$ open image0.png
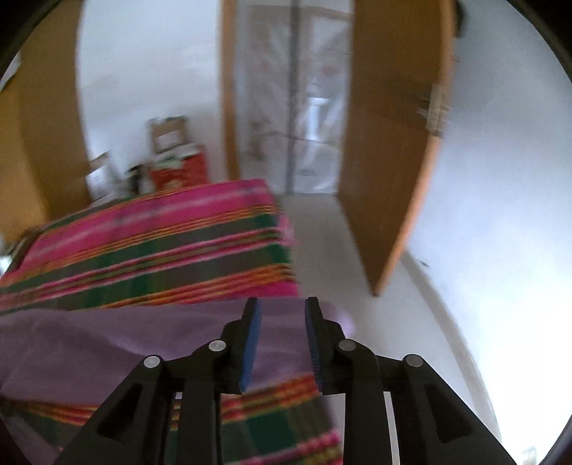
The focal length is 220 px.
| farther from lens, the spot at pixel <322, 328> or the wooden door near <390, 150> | the wooden door near <390, 150> |
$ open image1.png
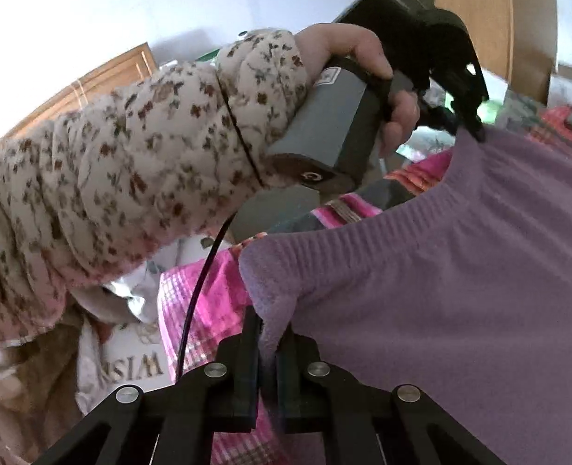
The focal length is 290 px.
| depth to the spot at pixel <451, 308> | 5.8 inches |
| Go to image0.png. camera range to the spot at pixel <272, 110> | 52.0 inches |
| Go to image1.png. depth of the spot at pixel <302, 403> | 2.7 inches |
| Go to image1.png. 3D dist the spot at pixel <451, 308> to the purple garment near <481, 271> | 1.5 inches |
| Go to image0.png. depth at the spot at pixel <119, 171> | 42.6 inches |
